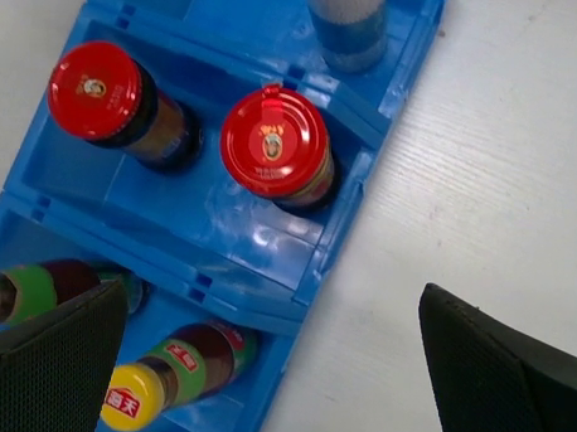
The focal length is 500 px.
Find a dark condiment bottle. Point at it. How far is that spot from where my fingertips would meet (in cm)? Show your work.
Where the fingertips would meet: at (271, 291), depth ~ 14.9 cm
Dark condiment bottle: at (204, 355), depth ~ 31.1 cm
Forward = object depth - fingertip depth = 31.1 - 14.9 = 16.2 cm
Right of the fingertips ~ -4.9 cm
Down from the fingertips ~ 5.8 cm
Distance = sqrt(forward**2 + right**2 + down**2) = sqrt(16.2**2 + (-4.9)**2 + 5.8**2) = 17.9 cm
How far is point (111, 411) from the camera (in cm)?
24.6
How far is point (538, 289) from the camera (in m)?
0.395
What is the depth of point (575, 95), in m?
0.399
